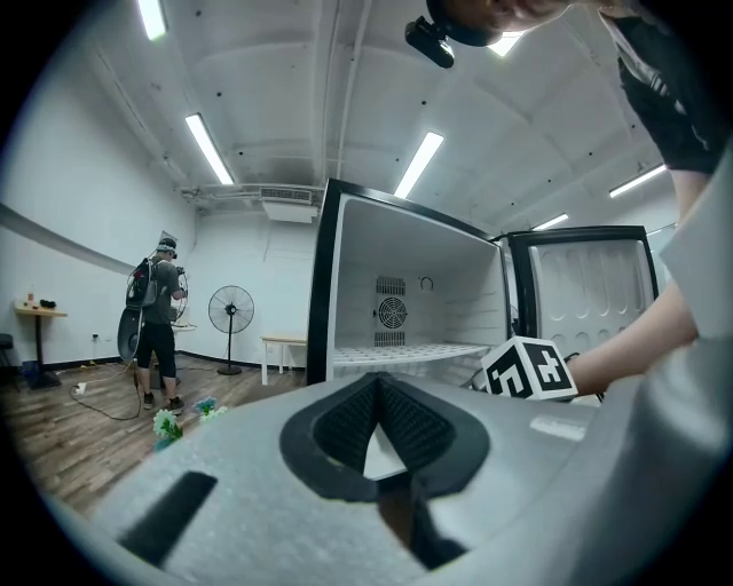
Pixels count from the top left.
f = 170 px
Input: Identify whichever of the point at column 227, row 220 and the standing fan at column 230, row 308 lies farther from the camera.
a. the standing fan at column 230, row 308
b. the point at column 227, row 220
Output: b
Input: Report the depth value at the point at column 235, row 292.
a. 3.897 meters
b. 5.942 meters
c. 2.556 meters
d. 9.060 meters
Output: c
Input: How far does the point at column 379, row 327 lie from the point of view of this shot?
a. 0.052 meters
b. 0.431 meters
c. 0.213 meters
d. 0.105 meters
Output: b
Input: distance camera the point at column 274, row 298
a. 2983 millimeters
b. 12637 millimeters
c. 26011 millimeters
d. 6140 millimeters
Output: a
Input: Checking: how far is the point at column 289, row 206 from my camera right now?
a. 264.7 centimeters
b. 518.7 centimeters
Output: a
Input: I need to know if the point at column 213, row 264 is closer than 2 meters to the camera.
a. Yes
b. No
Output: b
